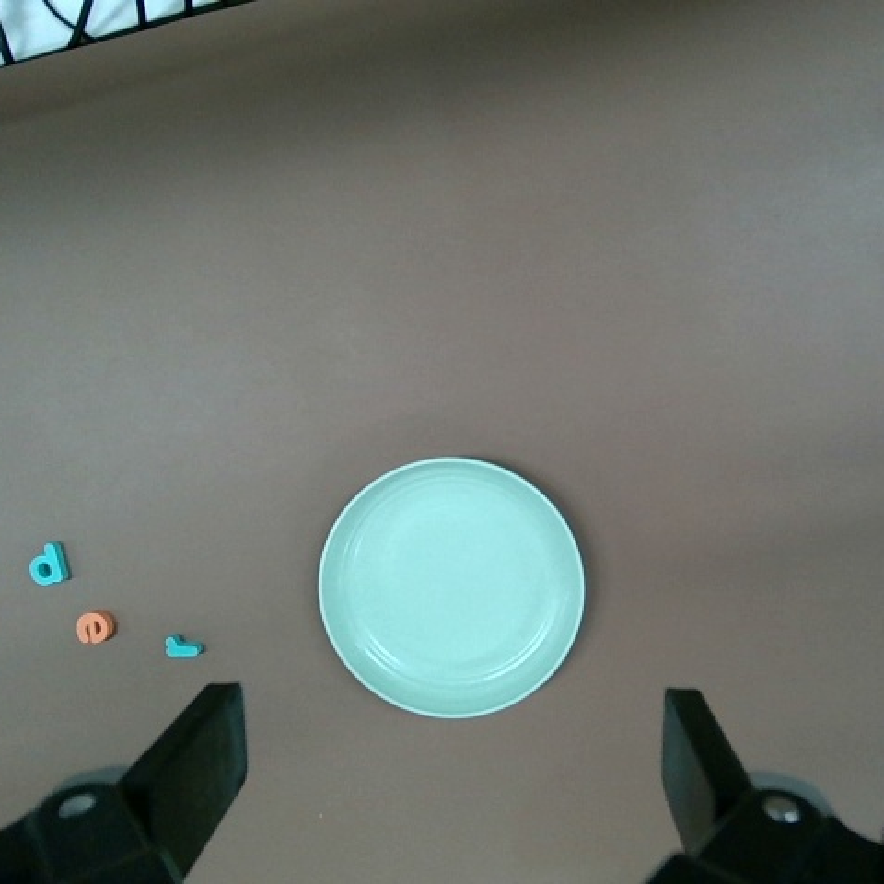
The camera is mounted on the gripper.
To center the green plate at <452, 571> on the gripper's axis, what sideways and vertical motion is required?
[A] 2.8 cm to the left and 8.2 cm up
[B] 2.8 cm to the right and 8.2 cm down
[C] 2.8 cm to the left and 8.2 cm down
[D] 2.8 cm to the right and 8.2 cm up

[C]

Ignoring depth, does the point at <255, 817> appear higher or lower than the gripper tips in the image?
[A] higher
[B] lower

[B]

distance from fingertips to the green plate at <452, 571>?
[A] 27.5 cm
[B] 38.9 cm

[B]

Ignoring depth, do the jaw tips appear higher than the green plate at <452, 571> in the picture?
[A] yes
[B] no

[B]

